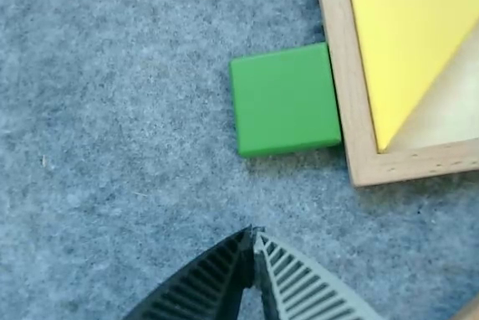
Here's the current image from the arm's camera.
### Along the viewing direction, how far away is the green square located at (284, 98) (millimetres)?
124 mm

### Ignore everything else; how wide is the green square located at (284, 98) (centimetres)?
3.3 cm

